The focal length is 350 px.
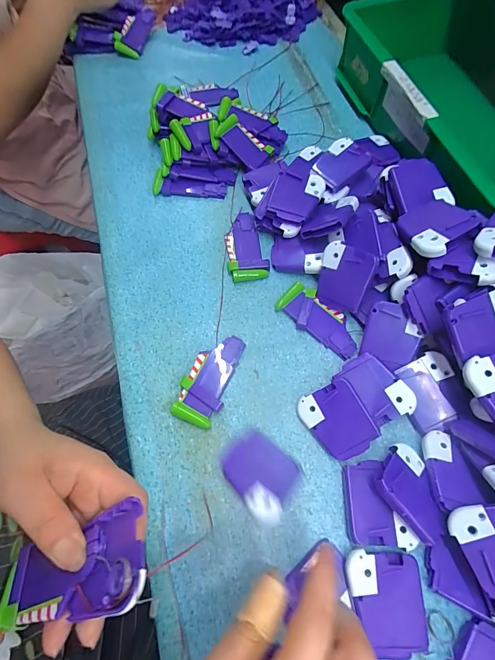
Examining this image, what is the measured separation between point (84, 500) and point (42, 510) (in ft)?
0.078

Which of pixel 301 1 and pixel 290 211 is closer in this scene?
pixel 290 211

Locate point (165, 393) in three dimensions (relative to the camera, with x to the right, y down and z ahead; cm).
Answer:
(-7.7, 6.0, 32.6)

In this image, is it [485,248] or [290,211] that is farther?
[290,211]

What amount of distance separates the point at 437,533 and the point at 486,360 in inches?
5.21

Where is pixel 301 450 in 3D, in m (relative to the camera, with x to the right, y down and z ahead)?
(0.048, 0.105, 0.304)

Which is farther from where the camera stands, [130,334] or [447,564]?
[130,334]

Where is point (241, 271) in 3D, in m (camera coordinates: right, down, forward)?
(-0.006, -0.063, 0.370)

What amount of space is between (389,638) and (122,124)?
0.618 metres

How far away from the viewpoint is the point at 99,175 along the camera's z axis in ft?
1.456

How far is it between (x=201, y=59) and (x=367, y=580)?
674 millimetres

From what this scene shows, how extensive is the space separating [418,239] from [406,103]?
0.181 metres

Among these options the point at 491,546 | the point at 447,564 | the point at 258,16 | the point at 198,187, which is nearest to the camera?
the point at 491,546

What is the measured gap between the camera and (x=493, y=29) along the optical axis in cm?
48.8

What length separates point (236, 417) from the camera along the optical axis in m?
0.317

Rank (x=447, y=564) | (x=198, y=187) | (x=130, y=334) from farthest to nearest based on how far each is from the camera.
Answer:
(x=198, y=187) → (x=130, y=334) → (x=447, y=564)

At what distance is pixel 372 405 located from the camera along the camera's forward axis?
0.987 feet

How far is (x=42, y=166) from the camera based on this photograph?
66.1 cm

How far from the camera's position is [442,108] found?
0.496 metres

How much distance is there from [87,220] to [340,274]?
1.921ft

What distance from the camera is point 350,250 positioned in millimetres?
329

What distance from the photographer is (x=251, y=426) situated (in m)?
0.312

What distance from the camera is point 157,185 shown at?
0.425 meters
